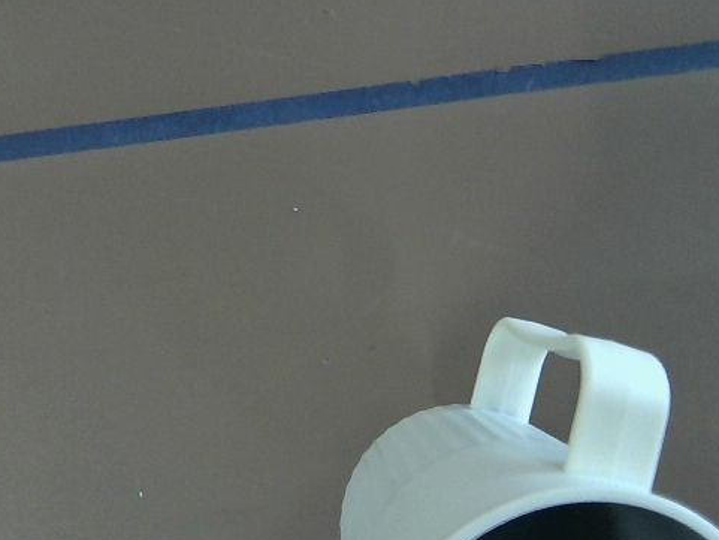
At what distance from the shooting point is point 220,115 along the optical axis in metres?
0.258

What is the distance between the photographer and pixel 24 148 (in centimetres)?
25.7

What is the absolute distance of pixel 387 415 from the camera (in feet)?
0.883

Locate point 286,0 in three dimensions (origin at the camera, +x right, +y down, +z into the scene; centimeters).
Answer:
(-2.7, -9.9, 25.6)

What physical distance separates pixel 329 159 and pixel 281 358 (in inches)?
3.07

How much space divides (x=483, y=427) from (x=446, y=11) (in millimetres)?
150

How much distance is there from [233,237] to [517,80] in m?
0.120

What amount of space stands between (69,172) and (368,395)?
14.2 centimetres

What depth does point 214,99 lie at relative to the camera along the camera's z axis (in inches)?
10.15

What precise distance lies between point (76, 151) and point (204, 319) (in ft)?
0.261

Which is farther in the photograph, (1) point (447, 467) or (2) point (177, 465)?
(2) point (177, 465)

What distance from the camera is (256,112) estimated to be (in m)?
0.259

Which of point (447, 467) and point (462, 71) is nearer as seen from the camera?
point (447, 467)

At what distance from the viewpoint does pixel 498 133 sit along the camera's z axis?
0.262 metres

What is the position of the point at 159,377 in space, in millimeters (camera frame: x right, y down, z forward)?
(-78, 42, 266)

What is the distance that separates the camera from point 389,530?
0.193m

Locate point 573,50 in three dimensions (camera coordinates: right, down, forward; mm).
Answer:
(78, -80, 260)

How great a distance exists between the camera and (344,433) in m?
0.269

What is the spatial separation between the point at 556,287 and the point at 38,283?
0.650ft

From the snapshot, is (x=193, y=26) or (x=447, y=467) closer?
(x=447, y=467)

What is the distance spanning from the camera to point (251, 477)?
0.886ft
